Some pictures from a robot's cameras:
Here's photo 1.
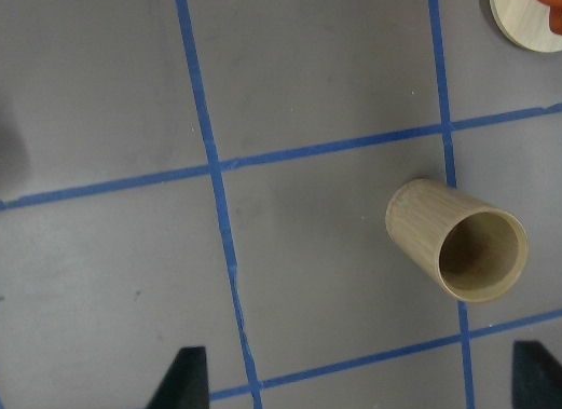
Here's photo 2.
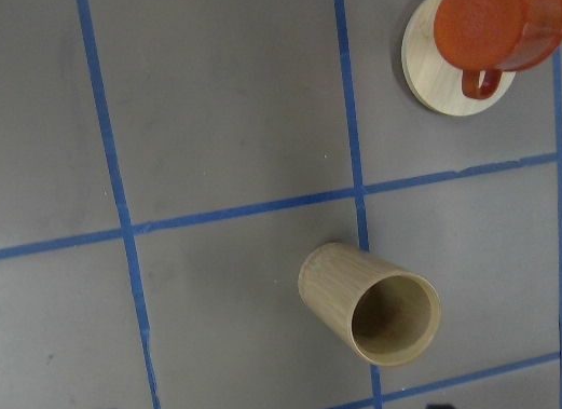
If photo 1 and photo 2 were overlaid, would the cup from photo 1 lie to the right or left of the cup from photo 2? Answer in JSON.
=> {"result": "right"}
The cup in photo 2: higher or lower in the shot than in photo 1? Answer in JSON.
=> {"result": "lower"}
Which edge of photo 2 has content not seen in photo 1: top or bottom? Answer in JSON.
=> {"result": "top"}
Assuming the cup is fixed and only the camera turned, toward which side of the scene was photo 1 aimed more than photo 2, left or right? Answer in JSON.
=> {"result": "left"}
